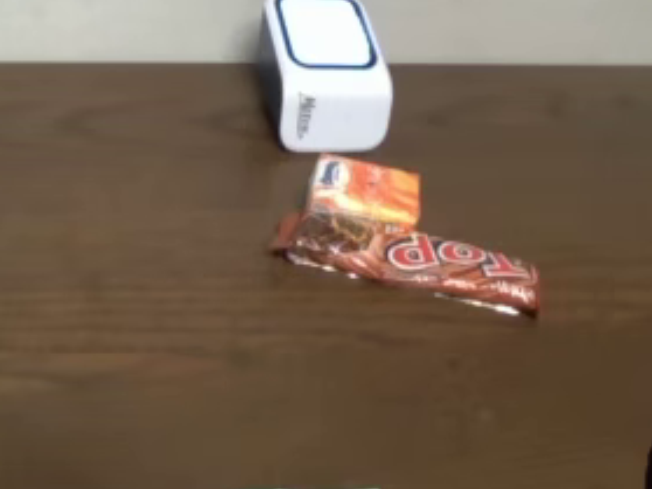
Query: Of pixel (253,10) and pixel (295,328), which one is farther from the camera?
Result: Pixel (253,10).
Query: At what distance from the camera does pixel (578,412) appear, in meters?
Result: Roughly 0.433 m.
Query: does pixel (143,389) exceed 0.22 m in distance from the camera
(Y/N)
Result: Y.
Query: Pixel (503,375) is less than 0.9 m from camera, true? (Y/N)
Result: Y.
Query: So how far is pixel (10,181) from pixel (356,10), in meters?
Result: Roughly 0.297 m.
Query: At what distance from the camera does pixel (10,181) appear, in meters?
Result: Roughly 0.495 m.
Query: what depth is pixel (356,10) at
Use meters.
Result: Roughly 0.601 m.
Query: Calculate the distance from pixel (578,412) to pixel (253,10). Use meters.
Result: Roughly 0.420 m.
